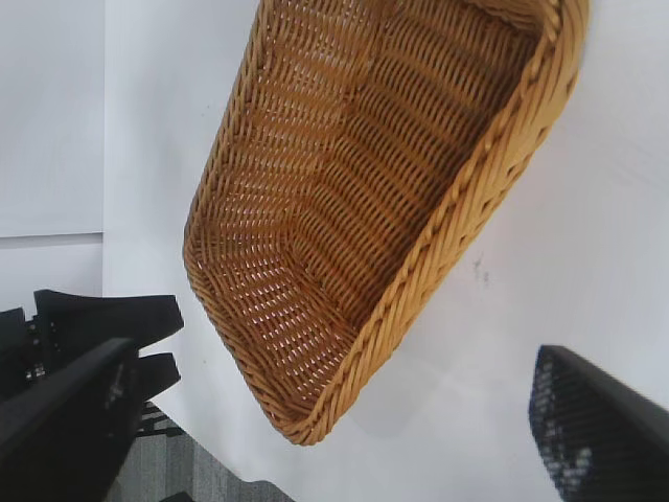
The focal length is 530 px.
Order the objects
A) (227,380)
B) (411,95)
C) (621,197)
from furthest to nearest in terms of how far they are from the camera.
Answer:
1. (227,380)
2. (411,95)
3. (621,197)

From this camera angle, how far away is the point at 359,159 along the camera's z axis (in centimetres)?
37.9

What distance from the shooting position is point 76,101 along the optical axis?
722 millimetres

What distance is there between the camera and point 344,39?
1.181 ft

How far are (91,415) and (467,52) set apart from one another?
0.945 feet

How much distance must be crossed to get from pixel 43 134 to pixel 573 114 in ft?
2.206

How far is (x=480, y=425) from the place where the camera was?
12.50 inches

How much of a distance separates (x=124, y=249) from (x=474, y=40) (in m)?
0.530

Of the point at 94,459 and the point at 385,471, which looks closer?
the point at 94,459

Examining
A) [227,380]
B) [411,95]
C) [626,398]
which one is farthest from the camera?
[227,380]

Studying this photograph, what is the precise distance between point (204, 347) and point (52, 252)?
13.88 inches

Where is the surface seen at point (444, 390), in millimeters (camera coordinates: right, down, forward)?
(66, 95, 335)

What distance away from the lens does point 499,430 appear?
309 mm

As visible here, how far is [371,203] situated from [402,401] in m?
0.135

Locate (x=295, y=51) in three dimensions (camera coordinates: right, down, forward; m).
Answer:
(-0.028, -0.121, 0.347)

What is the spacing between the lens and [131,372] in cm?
11.5

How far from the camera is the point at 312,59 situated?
1.167 feet

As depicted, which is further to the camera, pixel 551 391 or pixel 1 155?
pixel 1 155

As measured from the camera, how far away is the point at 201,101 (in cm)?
54.2

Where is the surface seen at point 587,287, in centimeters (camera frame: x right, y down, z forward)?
(12.6, 2.5, 27.2)

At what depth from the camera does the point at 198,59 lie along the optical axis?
1.784 feet

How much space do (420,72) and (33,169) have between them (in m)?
0.593
